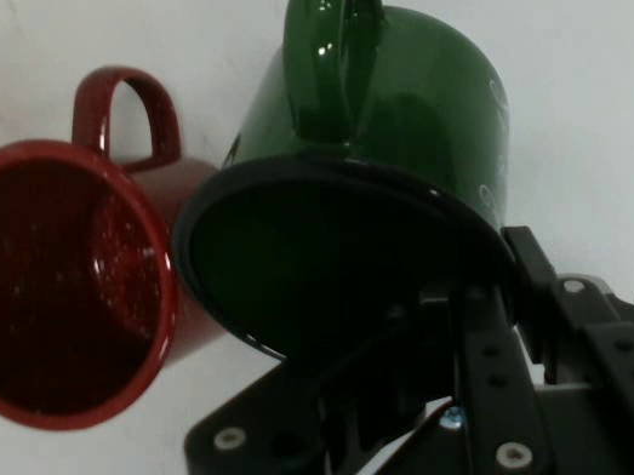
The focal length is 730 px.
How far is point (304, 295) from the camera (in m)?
0.218
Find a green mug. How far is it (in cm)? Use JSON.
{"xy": [287, 265], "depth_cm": 21.7}
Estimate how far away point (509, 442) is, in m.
0.095
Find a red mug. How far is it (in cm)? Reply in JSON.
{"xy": [91, 312], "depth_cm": 31.5}
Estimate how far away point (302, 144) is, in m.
0.153
